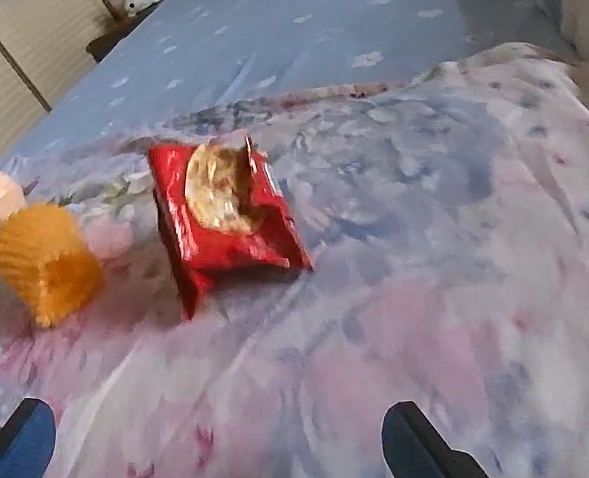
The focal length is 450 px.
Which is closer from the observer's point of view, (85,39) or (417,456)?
(417,456)

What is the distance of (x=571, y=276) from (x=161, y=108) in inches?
26.17

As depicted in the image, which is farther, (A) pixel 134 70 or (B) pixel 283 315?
(A) pixel 134 70

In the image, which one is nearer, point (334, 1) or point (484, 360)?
point (484, 360)

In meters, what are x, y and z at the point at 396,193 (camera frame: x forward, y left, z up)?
(0.216, -0.050, 0.022)

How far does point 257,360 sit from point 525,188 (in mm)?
142

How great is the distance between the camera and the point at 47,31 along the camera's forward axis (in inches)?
69.96

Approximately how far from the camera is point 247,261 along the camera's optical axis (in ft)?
0.632

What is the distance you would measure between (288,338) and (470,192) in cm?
10.7

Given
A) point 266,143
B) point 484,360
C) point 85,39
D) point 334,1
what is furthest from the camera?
point 85,39

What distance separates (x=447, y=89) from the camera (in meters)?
0.264

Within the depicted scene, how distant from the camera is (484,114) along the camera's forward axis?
233 millimetres

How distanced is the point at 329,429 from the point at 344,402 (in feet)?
0.036

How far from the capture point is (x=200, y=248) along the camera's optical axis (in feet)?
0.616

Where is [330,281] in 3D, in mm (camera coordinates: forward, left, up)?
(193, -16, -18)

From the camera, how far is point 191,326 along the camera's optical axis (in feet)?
0.670

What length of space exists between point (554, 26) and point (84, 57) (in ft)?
7.212

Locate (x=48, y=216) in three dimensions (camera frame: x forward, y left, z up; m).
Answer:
(0.255, 0.155, 0.017)

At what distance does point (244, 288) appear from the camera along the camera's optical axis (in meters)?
0.210

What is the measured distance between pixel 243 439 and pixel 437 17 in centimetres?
61.2

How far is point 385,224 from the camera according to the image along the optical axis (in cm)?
20.4

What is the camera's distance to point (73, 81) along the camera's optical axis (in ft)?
6.332

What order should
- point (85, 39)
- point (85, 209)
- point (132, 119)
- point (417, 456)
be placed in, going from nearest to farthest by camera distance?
point (417, 456), point (85, 209), point (132, 119), point (85, 39)
